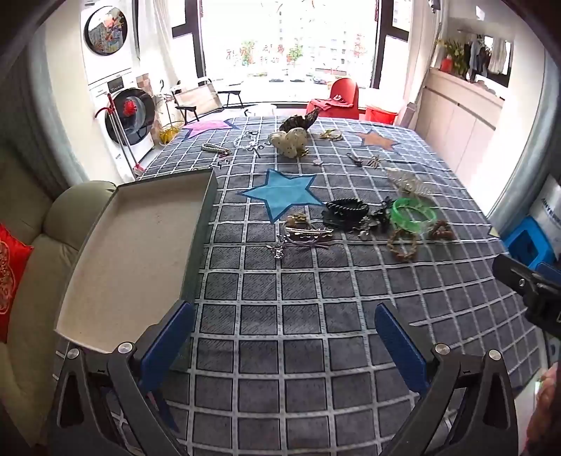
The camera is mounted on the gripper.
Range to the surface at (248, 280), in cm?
About 23.6 centimetres.

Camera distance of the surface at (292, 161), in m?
Roughly 0.397 metres from the viewpoint.

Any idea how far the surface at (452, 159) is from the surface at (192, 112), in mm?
About 2058 millimetres.

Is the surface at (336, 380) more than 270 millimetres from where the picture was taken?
No.

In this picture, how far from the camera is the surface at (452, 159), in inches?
Looks like 50.7 inches.

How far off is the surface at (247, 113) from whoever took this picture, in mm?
The surface at (247, 113) sits about 1518 millimetres away.

